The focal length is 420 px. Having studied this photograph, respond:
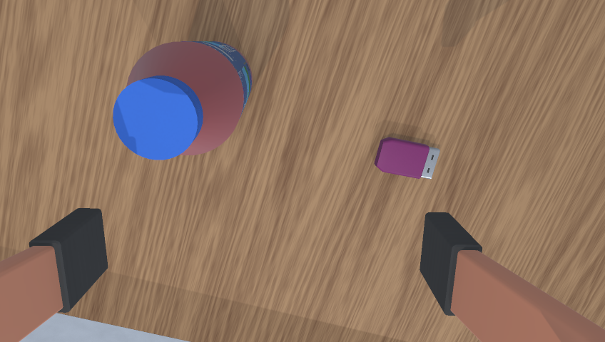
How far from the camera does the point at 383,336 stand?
397 mm

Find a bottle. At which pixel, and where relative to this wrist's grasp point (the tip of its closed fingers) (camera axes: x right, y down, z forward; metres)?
(174, 107), offset (-0.033, -0.047, 0.006)

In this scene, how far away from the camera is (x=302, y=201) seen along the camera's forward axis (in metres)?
0.350

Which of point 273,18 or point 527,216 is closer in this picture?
point 273,18

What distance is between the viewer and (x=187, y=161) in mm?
333

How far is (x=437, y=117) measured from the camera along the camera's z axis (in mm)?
337

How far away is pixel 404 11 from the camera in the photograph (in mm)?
311

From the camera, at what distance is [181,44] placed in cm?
19.1

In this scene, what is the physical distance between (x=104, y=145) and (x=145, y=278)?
12.0 cm

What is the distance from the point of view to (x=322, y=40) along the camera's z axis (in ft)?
1.026

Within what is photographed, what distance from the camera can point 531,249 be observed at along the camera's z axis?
1.244 feet

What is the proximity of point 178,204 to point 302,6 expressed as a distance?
0.602 ft

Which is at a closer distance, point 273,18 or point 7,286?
point 7,286

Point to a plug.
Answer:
(406,158)

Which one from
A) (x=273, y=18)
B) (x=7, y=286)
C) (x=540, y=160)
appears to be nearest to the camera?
(x=7, y=286)

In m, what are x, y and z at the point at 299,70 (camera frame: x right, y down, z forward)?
(-0.002, -0.077, 0.318)

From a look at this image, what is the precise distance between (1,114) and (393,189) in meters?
0.310

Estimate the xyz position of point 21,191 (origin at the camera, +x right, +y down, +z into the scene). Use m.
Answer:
(-0.222, 0.016, 0.331)

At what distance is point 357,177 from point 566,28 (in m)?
0.197
